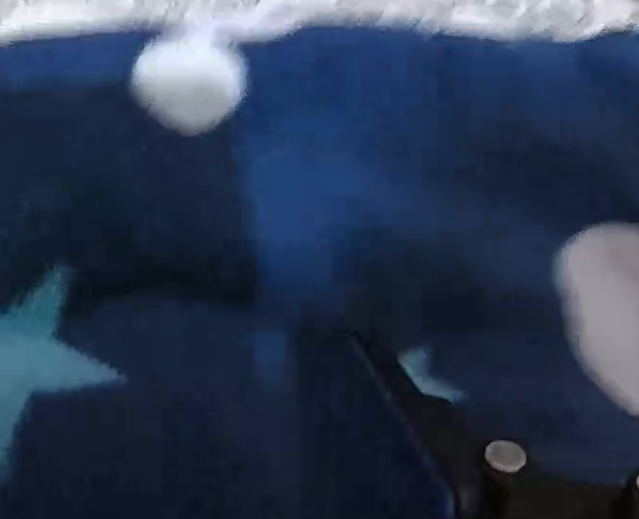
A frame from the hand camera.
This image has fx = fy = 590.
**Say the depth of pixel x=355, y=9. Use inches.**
12.0 inches

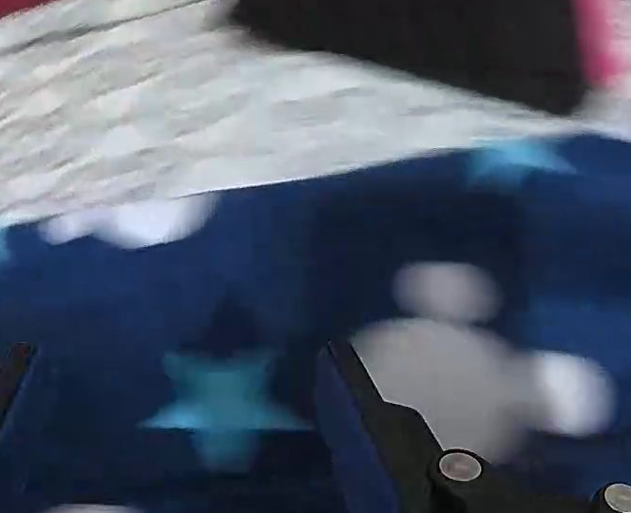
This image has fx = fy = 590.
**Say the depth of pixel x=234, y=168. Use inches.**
13.7 inches

